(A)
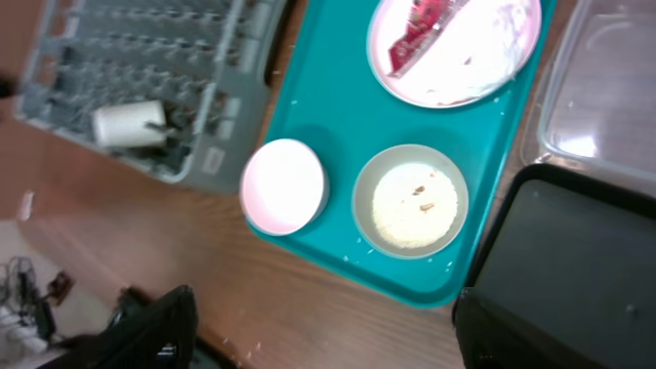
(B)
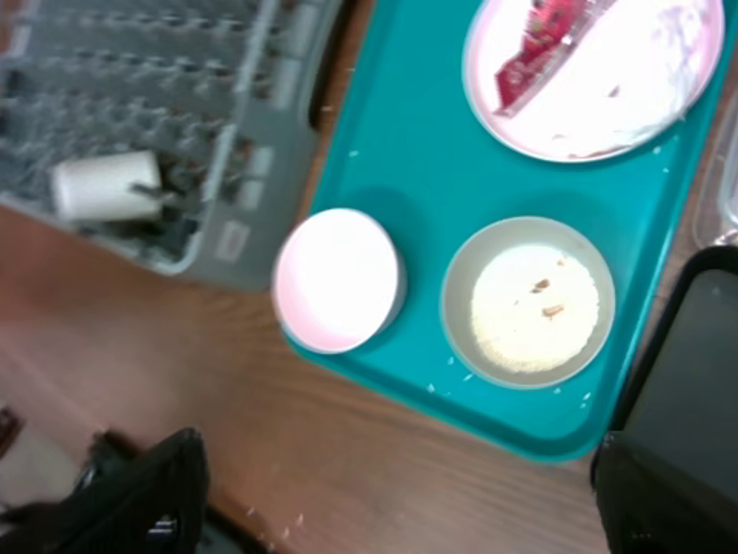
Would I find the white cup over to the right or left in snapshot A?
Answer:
left
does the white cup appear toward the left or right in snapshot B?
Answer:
left
